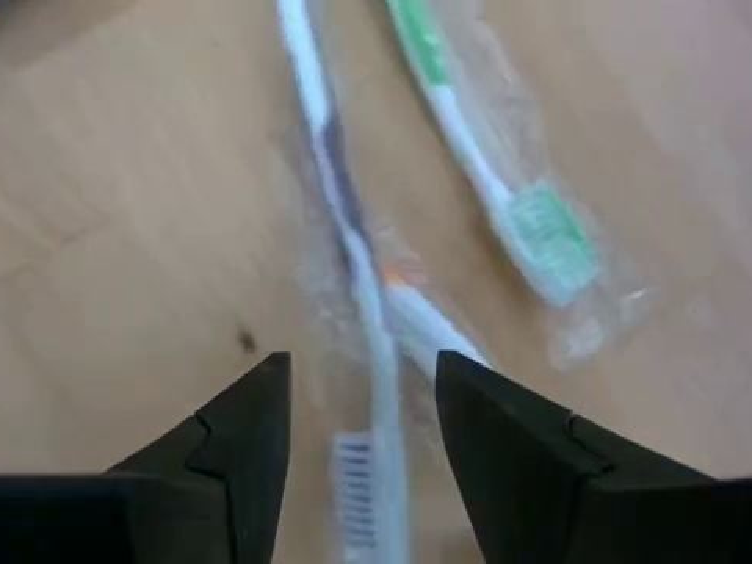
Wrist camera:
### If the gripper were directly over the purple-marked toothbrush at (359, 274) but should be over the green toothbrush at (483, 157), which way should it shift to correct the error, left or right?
Right

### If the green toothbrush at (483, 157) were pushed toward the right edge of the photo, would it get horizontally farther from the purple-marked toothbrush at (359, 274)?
Yes

